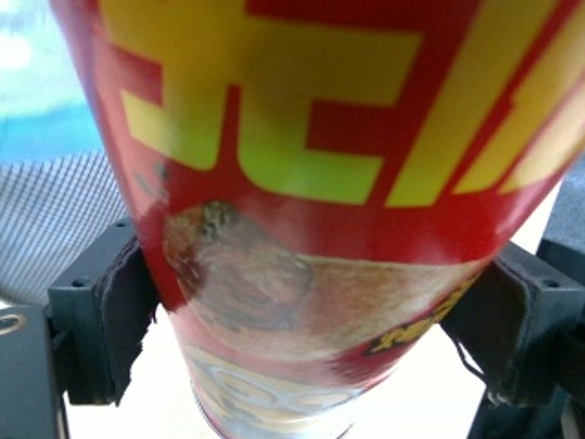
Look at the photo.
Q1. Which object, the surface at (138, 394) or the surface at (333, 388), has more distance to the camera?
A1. The surface at (138, 394)

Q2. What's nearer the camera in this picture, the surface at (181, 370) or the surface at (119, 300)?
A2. The surface at (119, 300)

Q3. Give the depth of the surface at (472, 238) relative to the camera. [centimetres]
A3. 5.1 cm

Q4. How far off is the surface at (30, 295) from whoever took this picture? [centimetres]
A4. 24.3 cm

